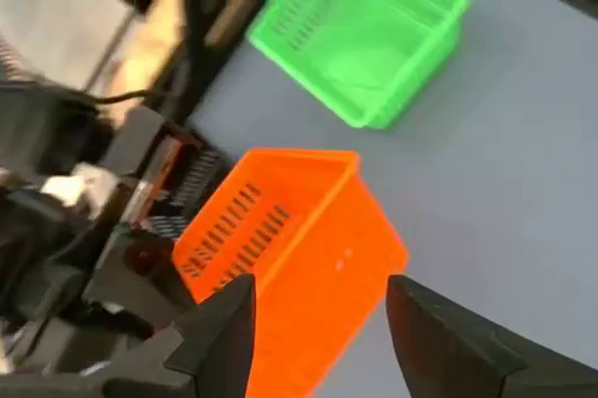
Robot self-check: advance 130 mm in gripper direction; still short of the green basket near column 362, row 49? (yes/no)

yes

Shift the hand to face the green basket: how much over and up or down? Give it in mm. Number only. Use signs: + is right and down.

[58, -84]

